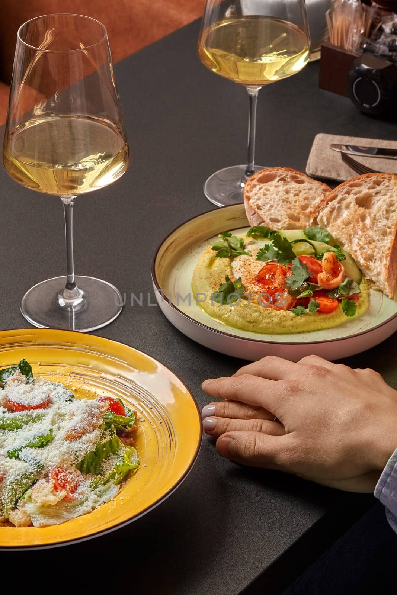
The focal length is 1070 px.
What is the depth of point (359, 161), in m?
1.05
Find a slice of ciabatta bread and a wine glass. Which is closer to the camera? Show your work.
Slice of ciabatta bread: at (282, 199), depth ≈ 94.4 cm
Wine glass: at (65, 147), depth ≈ 76.9 cm
Depths: 76.9 < 94.4
Answer: wine glass
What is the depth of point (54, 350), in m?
0.76
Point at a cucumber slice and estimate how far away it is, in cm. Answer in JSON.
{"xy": [319, 250], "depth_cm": 87.6}
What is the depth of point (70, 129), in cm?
77.2
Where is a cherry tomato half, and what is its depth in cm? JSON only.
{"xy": [26, 407], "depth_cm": 70.2}
